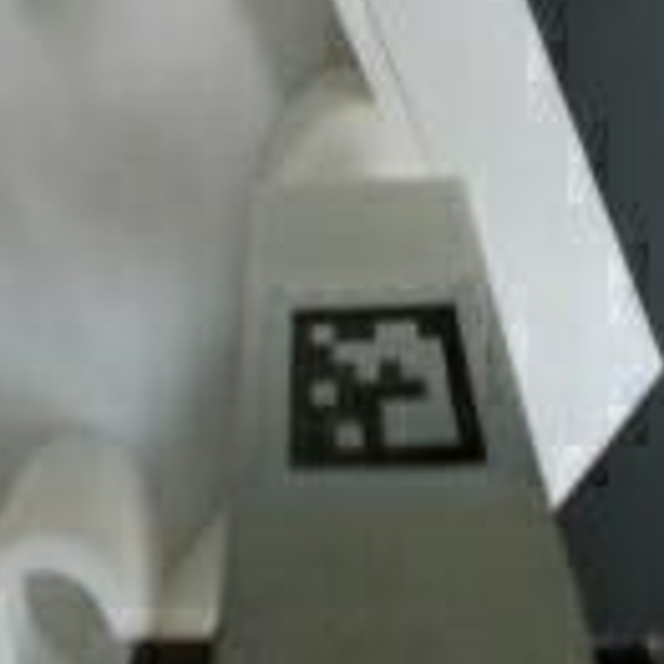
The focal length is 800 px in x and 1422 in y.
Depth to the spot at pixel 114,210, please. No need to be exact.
I'd say 15 centimeters.
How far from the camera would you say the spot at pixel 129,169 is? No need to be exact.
Around 15 centimeters.
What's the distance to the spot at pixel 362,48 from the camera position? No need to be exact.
Close to 12 centimeters.
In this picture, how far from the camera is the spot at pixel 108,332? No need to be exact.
16 centimeters.
